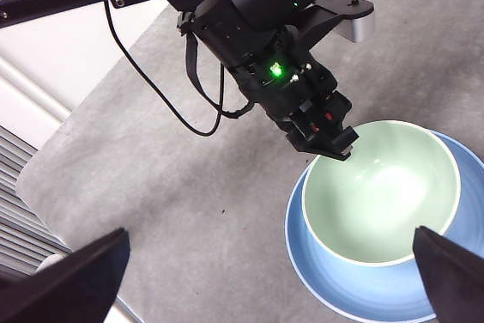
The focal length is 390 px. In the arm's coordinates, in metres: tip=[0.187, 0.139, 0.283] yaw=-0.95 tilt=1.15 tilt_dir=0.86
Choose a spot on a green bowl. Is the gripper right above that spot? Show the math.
Green bowl: pixel (366, 203)
Spot straight below the gripper: below the picture
Error right in the picture ≈ -0.015 m
Error up in the picture ≈ 0.157 m
Picture right, in the arm's axes = (cos(yaw), sin(yaw)) = (cos(-0.95), sin(-0.95)) = (0.582, -0.813)
Picture up, in the arm's axes = (-sin(yaw), cos(yaw)) = (0.813, 0.582)
Move = error right × picture right + error up × picture up = -0.015 × (0.582, -0.813) + 0.157 × (0.813, 0.582) = (0.119, 0.104) m
New position = tip + move = (0.187, 0.139) + (0.119, 0.104) = (0.306, 0.243) m
Length of the move = √(0.119² + 0.104²) = 0.158 m
Lined up (within 0.02 m)? 0.158 ≥ 0.02, so no
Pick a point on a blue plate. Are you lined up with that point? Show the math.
Blue plate: pixel (379, 295)
Spot straight below the gripper: below the picture
Error right in the picture ≈ -0.020 m
Error up in the picture ≈ 0.068 m
Picture right, in the arm's axes = (cos(yaw), sin(yaw)) = (cos(-0.95), sin(-0.95)) = (0.582, -0.813)
Picture up, in the arm's axes = (-sin(yaw), cos(yaw)) = (0.813, 0.582)
Move = error right × picture right + error up × picture up = -0.020 × (0.582, -0.813) + 0.068 × (0.813, 0.582) = (0.044, 0.056) m
New position = tip + move = (0.187, 0.139) + (0.044, 0.056) = (0.231, 0.195) m
Length of the move = √(0.044² + 0.056²) = 0.071 m
Lined up (within 0.02 m)? 0.071 ≥ 0.02, so no
